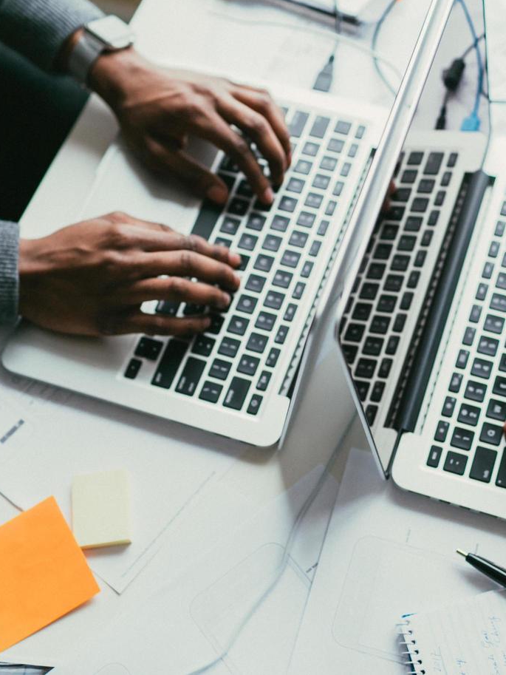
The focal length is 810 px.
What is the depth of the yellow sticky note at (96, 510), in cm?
83.4
